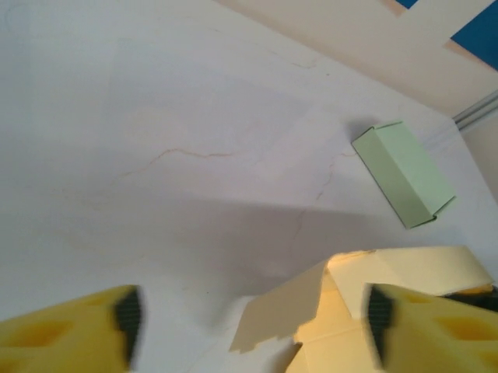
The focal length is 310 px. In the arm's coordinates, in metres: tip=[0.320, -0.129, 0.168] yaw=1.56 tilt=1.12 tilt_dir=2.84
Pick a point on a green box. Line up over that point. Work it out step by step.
Green box: at (405, 175)
Going straight down, the gripper lands at: (137, 348)
Offset right in the image ≈ 0.302 m
Offset up in the image ≈ 0.220 m
Image right, in the arm's axes = (cos(yaw), sin(yaw)) = (cos(1.56), sin(1.56)) = (0.011, 1.000)
Image up, in the arm's axes = (-sin(yaw), cos(yaw)) = (-1.000, 0.011)
Move = offset right * image right + offset up * image up = 0.302 * (0.011, 1.000) + 0.220 * (-1.000, 0.011) = (-0.217, 0.304) m
New position = tip + move = (0.320, -0.129) + (-0.217, 0.304) = (0.103, 0.175) m
Length of the move = sqrt((-0.217)^2 + 0.304^2) = 0.374 m
Lined up before moving (within 0.02 m)? 0.374 >= 0.02, so no
